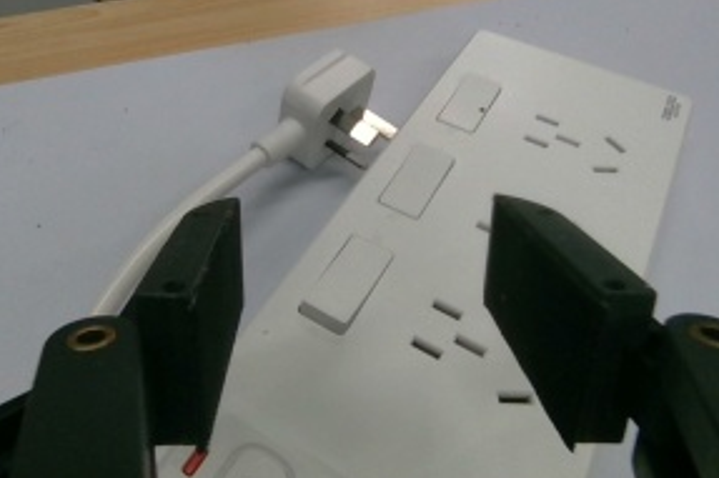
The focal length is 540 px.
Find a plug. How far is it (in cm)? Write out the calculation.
Location: (329, 118)
Opposite edges: (291, 159), (373, 77)
Size in the image = √((373 - 291)² + (159 - 77)²) = 116 px
Physical size ≈ 4.2 cm
Depth = focal length · physical size / size in the image = 540 · 4.2 / 116 = 19.6 cm
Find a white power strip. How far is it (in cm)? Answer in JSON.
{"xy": [384, 414], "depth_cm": 12.6}
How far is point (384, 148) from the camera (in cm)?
19.4
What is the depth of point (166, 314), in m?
0.072
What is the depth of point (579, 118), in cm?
19.2
